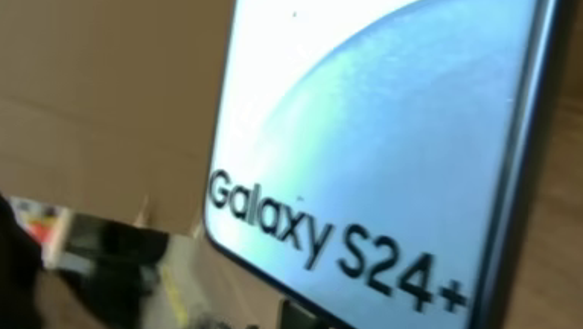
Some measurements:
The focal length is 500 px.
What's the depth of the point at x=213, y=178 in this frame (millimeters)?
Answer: 113 millimetres
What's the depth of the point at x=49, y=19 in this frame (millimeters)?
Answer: 760 millimetres
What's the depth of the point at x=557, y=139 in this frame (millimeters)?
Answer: 357 millimetres
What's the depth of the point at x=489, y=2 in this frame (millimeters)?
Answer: 64 millimetres
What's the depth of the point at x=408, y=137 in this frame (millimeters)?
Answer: 72 millimetres
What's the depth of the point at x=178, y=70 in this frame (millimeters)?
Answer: 848 millimetres
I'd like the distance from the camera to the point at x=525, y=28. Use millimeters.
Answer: 60 millimetres
